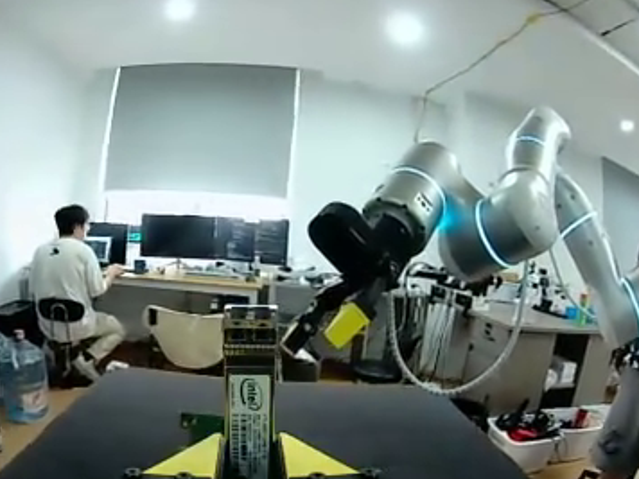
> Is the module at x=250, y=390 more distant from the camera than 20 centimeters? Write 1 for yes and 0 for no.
0
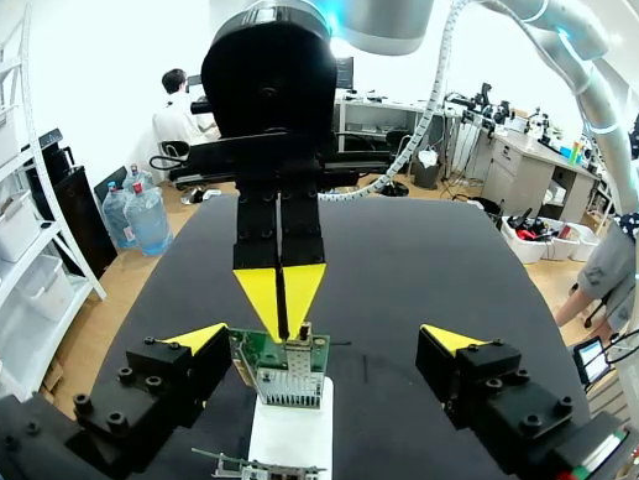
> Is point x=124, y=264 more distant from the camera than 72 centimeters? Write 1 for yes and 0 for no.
1
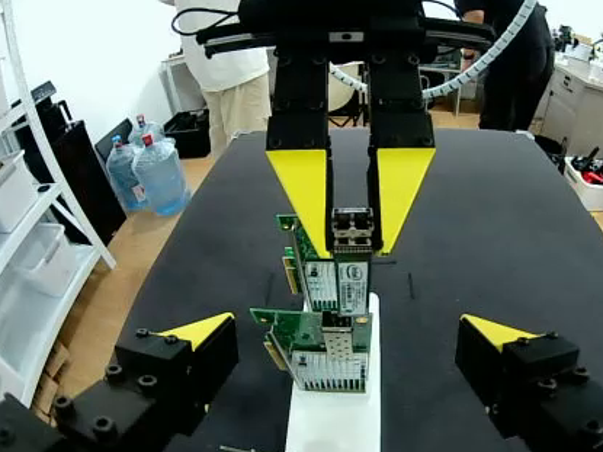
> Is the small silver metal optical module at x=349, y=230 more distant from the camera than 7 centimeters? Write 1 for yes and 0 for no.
1
